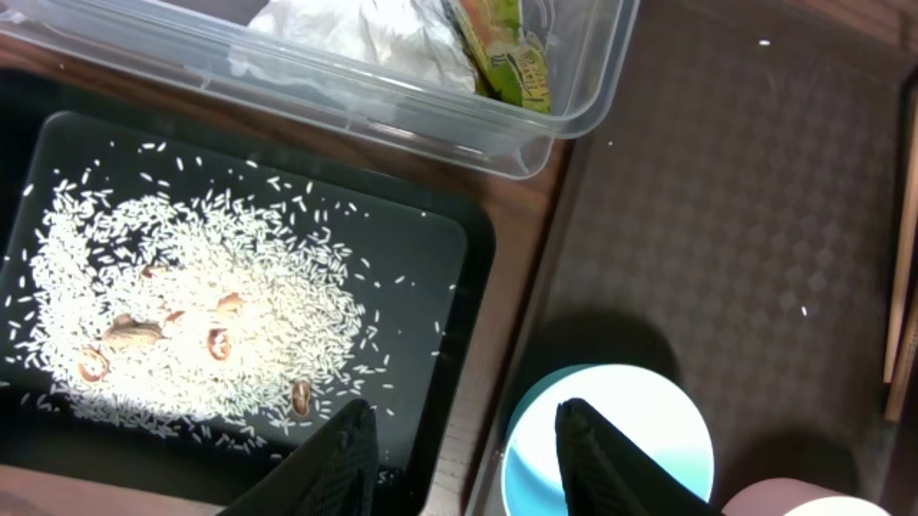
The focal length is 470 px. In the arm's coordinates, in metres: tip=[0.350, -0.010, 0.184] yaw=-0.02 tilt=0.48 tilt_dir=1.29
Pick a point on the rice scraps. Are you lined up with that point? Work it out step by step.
Rice scraps: pixel (188, 288)
Going straight down, the gripper lands at: (418, 315)
Error right in the image ≈ -0.132 m
Error up in the image ≈ 0.015 m
Image right, in the arm's axes = (cos(yaw), sin(yaw)) = (cos(-0.02), sin(-0.02)) = (1.000, -0.020)
Image up, in the arm's axes = (-sin(yaw), cos(yaw)) = (0.020, 1.000)
Move = error right * image right + error up * image up = -0.132 * (1.000, -0.020) + 0.015 * (0.020, 1.000) = (-0.132, 0.018) m
New position = tip + move = (0.350, -0.010) + (-0.132, 0.018) = (0.218, 0.008) m
Distance to move = sqrt((-0.132)^2 + 0.018^2) = 0.133 m
Lined up (within 0.02 m)? 0.133 >= 0.02, so no
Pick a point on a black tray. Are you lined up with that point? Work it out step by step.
Black tray: pixel (438, 307)
Going straight down, the gripper lands at: (418, 315)
Error right in the image ≈ 0.012 m
Error up in the image ≈ 0.005 m
Image right, in the arm's axes = (cos(yaw), sin(yaw)) = (cos(-0.02), sin(-0.02)) = (1.000, -0.020)
Image up, in the arm's axes = (-sin(yaw), cos(yaw)) = (0.020, 1.000)
Move = error right * image right + error up * image up = 0.012 * (1.000, -0.020) + 0.005 * (0.020, 1.000) = (0.012, 0.005) m
New position = tip + move = (0.350, -0.010) + (0.012, 0.005) = (0.362, -0.005) m
Distance to move = sqrt(0.012^2 + 0.005^2) = 0.013 m
Lined up (within 0.02 m)? 0.013 < 0.02, so yes
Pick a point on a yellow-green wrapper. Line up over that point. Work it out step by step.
Yellow-green wrapper: pixel (509, 59)
Going straight down, the gripper lands at: (418, 315)
Error right in the image ≈ 0.039 m
Error up in the image ≈ 0.131 m
Image right, in the arm's axes = (cos(yaw), sin(yaw)) = (cos(-0.02), sin(-0.02)) = (1.000, -0.020)
Image up, in the arm's axes = (-sin(yaw), cos(yaw)) = (0.020, 1.000)
Move = error right * image right + error up * image up = 0.039 * (1.000, -0.020) + 0.131 * (0.020, 1.000) = (0.042, 0.130) m
New position = tip + move = (0.350, -0.010) + (0.042, 0.130) = (0.392, 0.120) m
Distance to move = sqrt(0.042^2 + 0.130^2) = 0.137 m
Already lined up (within 0.02 m)? 0.137 >= 0.02, so no
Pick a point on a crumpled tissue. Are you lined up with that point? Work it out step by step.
Crumpled tissue: pixel (360, 30)
Going straight down, the gripper lands at: (418, 315)
Error right in the image ≈ -0.035 m
Error up in the image ≈ 0.161 m
Image right, in the arm's axes = (cos(yaw), sin(yaw)) = (cos(-0.02), sin(-0.02)) = (1.000, -0.020)
Image up, in the arm's axes = (-sin(yaw), cos(yaw)) = (0.020, 1.000)
Move = error right * image right + error up * image up = -0.035 * (1.000, -0.020) + 0.161 * (0.020, 1.000) = (-0.032, 0.162) m
New position = tip + move = (0.350, -0.010) + (-0.032, 0.162) = (0.318, 0.152) m
Distance to move = sqrt((-0.032)^2 + 0.162^2) = 0.165 m
Lined up (within 0.02 m)? 0.165 >= 0.02, so no
